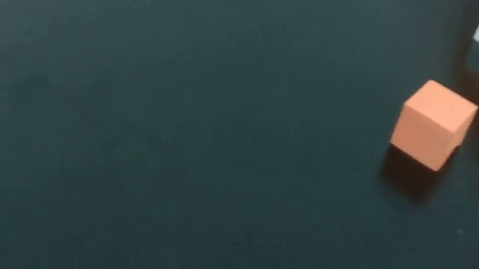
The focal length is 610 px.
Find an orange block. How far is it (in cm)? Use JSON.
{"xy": [436, 117], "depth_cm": 39.2}
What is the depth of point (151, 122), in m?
0.388
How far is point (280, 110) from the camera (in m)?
0.423
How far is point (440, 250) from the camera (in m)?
0.360
